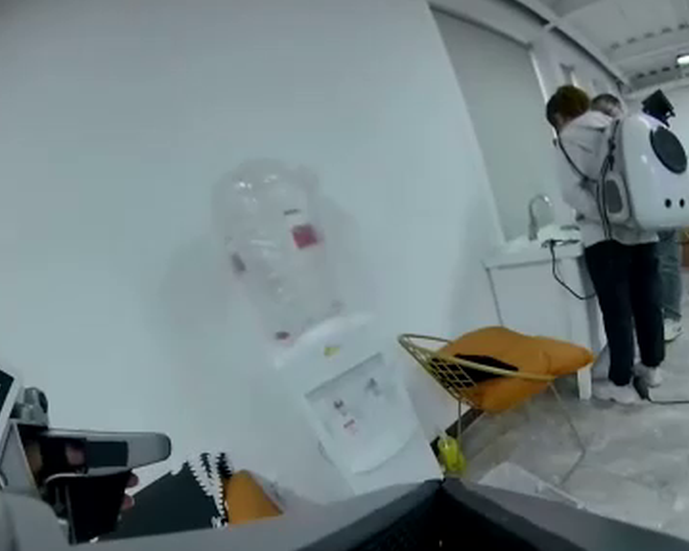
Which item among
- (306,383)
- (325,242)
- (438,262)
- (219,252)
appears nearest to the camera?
(306,383)

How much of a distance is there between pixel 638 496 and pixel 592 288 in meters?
0.906

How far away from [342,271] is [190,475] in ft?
2.737

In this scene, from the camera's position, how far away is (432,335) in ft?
4.024

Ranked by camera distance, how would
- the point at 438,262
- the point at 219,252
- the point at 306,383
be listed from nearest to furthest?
the point at 306,383 → the point at 219,252 → the point at 438,262

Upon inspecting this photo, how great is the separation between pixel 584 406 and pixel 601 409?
92 mm

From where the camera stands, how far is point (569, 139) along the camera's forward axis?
88.2 centimetres

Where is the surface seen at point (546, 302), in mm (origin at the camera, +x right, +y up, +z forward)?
(912, -93, 1119)

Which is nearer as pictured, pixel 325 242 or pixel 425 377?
pixel 325 242

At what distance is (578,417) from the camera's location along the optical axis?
924mm

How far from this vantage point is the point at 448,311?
50.09 inches

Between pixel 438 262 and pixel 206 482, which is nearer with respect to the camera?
pixel 206 482

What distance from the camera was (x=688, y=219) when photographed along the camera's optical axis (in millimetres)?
549

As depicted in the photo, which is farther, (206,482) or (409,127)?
(409,127)

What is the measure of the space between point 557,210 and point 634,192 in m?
0.909

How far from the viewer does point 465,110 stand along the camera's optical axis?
1.444 m

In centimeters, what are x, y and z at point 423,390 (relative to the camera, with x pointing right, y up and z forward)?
(33.1, -50.9, 118.9)

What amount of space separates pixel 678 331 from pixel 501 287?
1.330 metres

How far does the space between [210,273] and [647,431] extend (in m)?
1.747

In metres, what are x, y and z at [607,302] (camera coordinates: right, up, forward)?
(1.083, -0.063, 0.891)

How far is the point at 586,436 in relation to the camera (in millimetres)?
804

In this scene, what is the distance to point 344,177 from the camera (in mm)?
1140

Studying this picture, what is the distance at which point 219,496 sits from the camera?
74.8 cm
